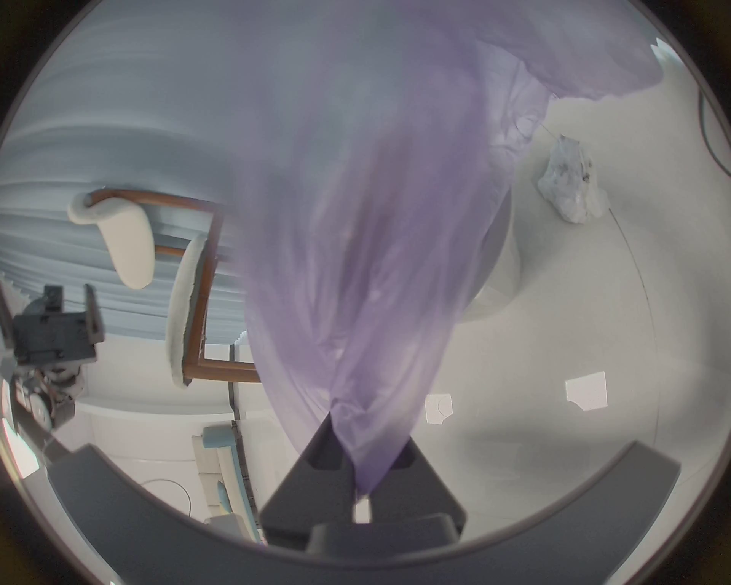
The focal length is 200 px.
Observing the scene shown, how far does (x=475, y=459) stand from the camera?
250mm

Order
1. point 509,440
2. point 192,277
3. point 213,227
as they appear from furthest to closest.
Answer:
point 213,227, point 192,277, point 509,440

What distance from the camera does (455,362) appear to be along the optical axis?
325 millimetres

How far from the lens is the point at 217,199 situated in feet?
1.222

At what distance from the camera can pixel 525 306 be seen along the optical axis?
0.818ft

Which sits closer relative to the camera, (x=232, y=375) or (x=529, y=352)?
(x=529, y=352)

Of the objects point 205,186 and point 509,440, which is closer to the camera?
point 509,440

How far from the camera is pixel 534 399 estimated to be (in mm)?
213

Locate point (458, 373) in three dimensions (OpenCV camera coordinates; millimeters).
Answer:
(166, 145, 316)

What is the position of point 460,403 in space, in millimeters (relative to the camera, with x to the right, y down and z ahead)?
(168, 197, 301)

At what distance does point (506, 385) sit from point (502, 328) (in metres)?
0.091

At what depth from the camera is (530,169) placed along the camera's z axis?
0.244 m

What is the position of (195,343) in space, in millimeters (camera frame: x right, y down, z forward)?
(-347, 105, 320)

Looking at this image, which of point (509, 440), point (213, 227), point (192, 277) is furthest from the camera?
point (213, 227)

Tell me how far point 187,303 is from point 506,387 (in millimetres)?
577

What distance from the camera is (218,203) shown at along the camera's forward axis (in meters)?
0.383

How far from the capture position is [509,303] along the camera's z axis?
26.8 centimetres

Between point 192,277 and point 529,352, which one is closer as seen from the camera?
point 529,352

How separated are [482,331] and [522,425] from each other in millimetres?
167

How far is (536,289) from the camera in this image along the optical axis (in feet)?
0.782

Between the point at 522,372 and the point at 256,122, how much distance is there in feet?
2.073

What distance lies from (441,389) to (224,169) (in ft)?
2.121

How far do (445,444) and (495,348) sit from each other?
204 mm
